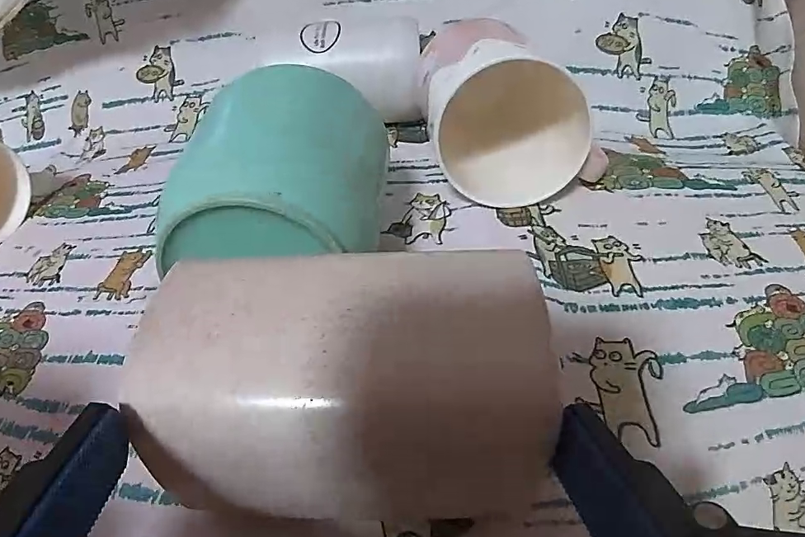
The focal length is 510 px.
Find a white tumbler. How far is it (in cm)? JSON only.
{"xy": [350, 42], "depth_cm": 30.6}
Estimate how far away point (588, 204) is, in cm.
25.3
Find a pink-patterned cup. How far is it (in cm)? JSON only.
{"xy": [506, 124], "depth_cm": 26.6}
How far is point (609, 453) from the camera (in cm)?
8.3
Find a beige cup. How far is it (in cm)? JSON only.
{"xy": [341, 380], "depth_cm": 10.5}
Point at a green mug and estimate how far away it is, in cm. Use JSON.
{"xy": [271, 166], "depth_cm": 16.2}
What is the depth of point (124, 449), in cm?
10.5
